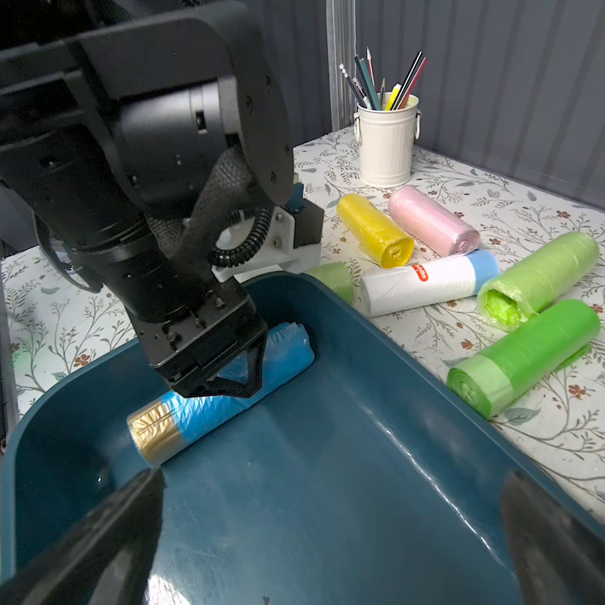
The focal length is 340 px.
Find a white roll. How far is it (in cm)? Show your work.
Location: (402, 288)
Endpoints: (362, 296), (499, 268)
Span in pixels = sqrt((499 - 362)^2 + (296 - 268)^2) = 140 px
Actual span ≈ 15.0 cm
Depth = focal length * actual span / span in pixels = 340 * 15.0 / 140 = 36.4 cm
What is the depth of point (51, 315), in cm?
41.6
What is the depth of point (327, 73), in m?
0.778
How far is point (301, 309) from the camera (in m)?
0.330
